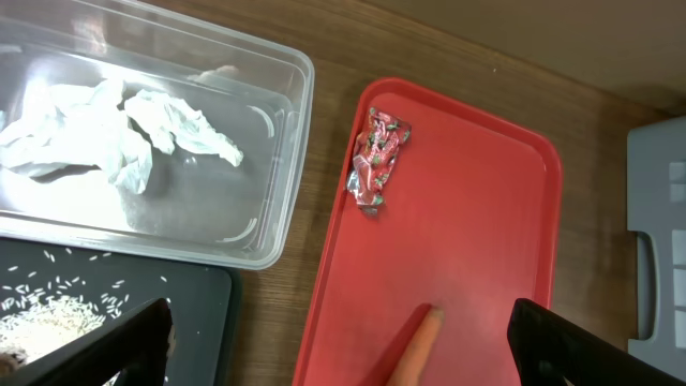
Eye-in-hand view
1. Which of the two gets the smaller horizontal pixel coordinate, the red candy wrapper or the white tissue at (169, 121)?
the white tissue
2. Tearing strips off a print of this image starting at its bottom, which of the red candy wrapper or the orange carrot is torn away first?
the orange carrot
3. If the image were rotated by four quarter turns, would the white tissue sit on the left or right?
left
